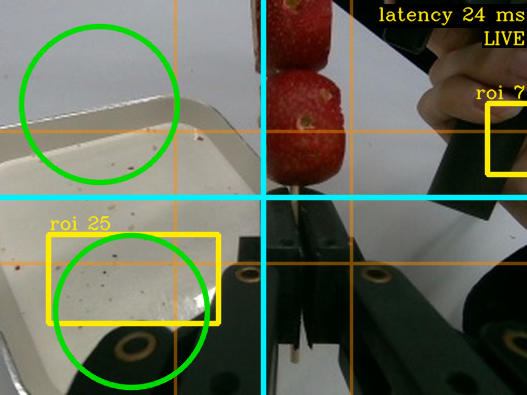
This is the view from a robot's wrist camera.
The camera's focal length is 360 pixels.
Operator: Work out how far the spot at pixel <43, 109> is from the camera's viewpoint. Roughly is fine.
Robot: 0.22 meters.
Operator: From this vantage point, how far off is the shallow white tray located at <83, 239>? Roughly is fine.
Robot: 0.17 meters.
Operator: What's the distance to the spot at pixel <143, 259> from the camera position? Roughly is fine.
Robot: 0.17 meters.
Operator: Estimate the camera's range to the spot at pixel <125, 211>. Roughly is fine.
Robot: 0.19 meters.
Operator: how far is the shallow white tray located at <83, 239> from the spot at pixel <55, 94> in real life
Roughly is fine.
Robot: 0.11 meters.
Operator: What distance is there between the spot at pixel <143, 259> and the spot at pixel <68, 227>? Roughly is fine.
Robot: 0.04 meters.
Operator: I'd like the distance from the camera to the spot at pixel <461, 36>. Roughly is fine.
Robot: 0.14 meters.
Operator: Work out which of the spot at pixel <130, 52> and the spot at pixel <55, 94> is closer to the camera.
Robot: The spot at pixel <55, 94>.
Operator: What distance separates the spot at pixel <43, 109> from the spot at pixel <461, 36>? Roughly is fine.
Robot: 0.23 meters.
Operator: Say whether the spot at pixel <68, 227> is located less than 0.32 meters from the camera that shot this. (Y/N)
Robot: Y.
